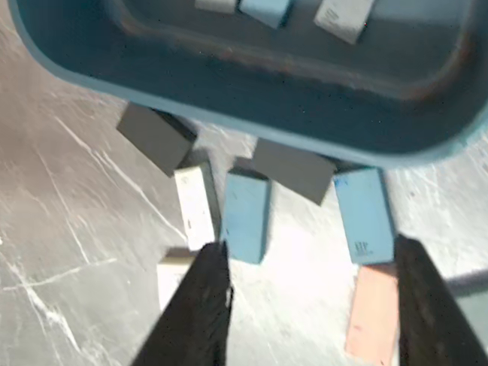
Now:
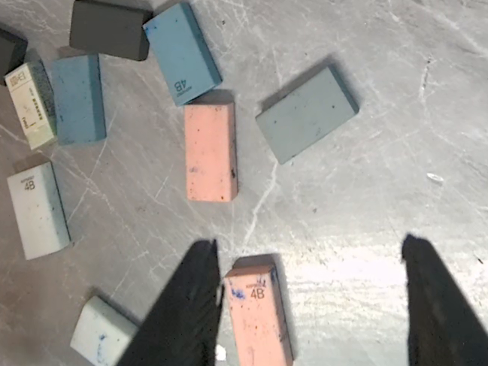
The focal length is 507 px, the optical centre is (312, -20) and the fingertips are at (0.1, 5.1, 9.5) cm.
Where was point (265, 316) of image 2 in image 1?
out of view
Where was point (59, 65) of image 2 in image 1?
[235, 179]
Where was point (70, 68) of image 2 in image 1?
[245, 188]
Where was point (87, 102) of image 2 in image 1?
[257, 225]
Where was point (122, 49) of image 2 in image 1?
[303, 188]
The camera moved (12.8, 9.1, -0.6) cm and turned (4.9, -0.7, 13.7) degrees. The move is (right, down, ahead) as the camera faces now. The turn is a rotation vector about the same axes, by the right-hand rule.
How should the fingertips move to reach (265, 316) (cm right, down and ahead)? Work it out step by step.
In image 1: out of view, so can't triangulate
Depth by eye ~ 24.2 cm
Right of the camera ~ -2.2 cm
Down from the camera ~ 15.0 cm
From the fingertips = (right, down, depth) - fingertips = (-2.2, 15.0, 24.2) - (0.1, 5.1, 9.5) = (-2.3, 9.9, 14.7) cm
Is that point where the fingertips would close? no
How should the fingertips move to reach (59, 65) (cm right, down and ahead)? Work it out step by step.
In image 1: (235, 179)
Lens distortion: small
Without the rotation = (235, 179) rotated by (-4.9, 0.7, -13.7) degrees = (295, 243)
Shift in x = 295 - 59 = 236 px
Pixels from centre = 295 - 312 = -17 px
Depth = (focal length * move right - pixels from centre * move ahead) / shift = (507 * 12.8 - (-17) * (-0.6)) / 236 = (6489.6 - 10.2) / 236 = 6479.4 / 236 = 27.5 cm
Right of the camera ~ -13.7 cm
Down from the camera ~ 4.3 cm
From the fingertips = (right, down, depth) - fingertips = (-13.7, 4.3, 27.5) - (0.1, 5.1, 9.5) = (-13.8, -0.8, 18.0) cm
Is that point where the fingertips would close? no
